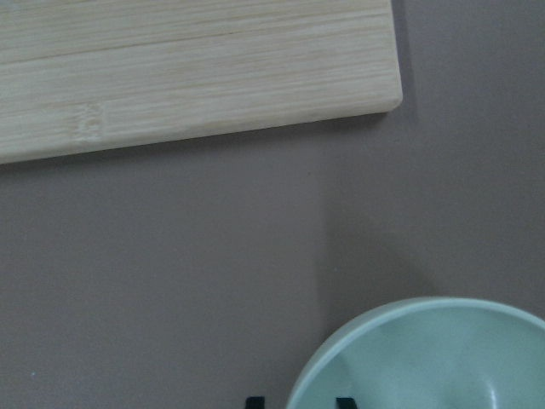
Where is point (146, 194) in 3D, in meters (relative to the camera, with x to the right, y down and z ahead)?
(-0.062, -0.006, 0.196)

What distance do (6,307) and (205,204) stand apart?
0.112m

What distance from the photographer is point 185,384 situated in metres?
0.199

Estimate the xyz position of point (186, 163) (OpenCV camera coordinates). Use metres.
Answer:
(-0.042, -0.022, 0.196)

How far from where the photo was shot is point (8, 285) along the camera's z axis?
196mm

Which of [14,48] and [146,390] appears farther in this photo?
[146,390]

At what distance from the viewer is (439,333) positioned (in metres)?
0.189

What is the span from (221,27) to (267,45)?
0.072 ft

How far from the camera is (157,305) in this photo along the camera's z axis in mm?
198

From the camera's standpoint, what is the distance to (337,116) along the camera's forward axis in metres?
0.186

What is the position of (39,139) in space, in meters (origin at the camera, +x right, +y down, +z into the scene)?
(-0.105, -0.030, 0.178)

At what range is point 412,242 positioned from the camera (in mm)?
199

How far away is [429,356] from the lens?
0.196 meters

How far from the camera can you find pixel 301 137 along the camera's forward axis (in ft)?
0.643

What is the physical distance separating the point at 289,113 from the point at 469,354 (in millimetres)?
142

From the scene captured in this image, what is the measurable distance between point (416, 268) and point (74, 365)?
0.585ft

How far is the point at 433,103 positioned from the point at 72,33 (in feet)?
0.566

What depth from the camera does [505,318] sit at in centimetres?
16.2

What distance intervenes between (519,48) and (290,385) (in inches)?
8.03
